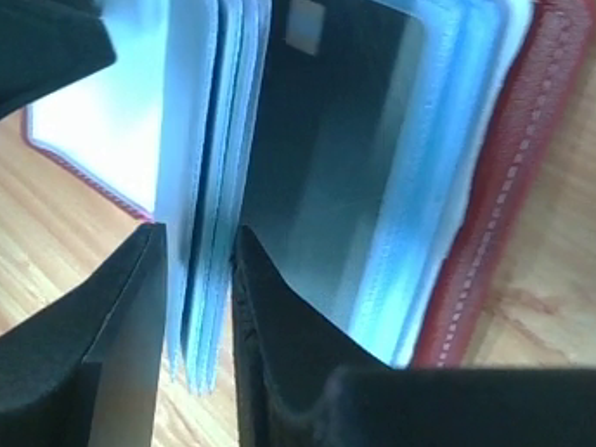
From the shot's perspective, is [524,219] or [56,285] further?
[56,285]

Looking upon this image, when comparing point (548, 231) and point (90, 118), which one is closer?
point (548, 231)

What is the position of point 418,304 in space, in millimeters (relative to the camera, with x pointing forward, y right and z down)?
(167, 26, 17)

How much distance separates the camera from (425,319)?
171mm

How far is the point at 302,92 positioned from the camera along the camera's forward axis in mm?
164

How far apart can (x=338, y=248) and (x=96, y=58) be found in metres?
0.08

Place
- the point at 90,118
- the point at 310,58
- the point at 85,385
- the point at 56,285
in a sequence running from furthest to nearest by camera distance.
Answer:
the point at 56,285
the point at 90,118
the point at 310,58
the point at 85,385

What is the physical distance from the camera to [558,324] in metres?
0.15

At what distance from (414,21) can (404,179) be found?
0.108ft

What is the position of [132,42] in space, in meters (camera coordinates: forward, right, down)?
(0.196, -0.045, -0.049)

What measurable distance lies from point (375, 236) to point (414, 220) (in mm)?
12

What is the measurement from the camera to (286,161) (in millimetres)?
175

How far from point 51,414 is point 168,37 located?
131mm

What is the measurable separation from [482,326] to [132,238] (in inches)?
3.08

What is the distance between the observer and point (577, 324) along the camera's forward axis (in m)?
0.15

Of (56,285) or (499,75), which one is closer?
(499,75)

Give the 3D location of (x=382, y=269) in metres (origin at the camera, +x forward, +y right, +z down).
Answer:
(0.169, 0.018, 0.010)

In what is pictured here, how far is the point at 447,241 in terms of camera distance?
158 mm

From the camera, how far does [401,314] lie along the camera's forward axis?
0.17 metres

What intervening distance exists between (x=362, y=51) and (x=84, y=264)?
0.15 m

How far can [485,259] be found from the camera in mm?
158

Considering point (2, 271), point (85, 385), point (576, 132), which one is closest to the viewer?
point (85, 385)

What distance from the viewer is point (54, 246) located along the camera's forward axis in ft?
0.90
